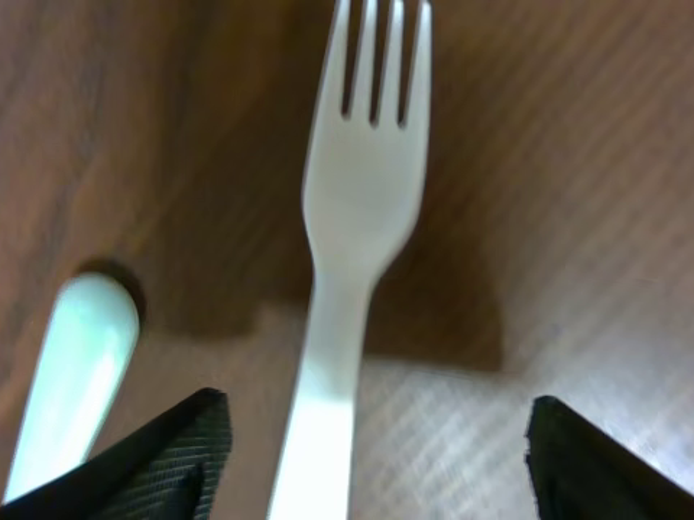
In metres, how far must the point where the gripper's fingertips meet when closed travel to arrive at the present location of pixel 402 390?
0.022

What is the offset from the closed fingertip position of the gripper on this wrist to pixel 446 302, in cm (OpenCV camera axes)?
(1.7, -2.4, 1.4)

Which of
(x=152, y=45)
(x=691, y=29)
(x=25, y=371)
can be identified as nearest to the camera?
(x=691, y=29)

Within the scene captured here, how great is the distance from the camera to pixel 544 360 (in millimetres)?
106

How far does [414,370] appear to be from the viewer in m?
0.113

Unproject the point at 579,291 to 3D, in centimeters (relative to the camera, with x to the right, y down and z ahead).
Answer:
(5.2, 0.7, 10.2)

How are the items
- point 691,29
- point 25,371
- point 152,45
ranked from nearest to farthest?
point 691,29
point 152,45
point 25,371

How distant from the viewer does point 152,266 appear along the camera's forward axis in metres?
0.122

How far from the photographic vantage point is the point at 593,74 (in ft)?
0.307

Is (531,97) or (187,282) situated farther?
(187,282)

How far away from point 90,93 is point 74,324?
5.8 centimetres

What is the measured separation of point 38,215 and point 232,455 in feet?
0.265

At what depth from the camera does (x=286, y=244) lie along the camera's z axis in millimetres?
114

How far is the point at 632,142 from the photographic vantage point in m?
0.094

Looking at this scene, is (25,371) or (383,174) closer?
(383,174)

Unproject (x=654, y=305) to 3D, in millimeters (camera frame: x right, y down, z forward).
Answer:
(68, 10, 99)

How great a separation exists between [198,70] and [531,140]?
0.077 m

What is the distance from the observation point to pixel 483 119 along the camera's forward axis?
3.93 inches

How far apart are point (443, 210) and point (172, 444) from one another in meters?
0.070

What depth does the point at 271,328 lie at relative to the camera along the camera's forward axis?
0.390ft

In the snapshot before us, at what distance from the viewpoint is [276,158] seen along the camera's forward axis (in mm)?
111

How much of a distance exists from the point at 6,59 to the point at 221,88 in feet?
0.185

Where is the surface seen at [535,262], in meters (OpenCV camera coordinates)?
(0.043, 0.000, 0.103)

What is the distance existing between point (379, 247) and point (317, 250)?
0.015 metres

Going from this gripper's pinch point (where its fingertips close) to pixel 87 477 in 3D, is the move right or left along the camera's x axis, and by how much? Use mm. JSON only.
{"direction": "left", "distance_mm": 41}

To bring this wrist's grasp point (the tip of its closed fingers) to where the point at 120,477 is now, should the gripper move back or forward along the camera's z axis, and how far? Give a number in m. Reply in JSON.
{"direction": "back", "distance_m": 0.028}
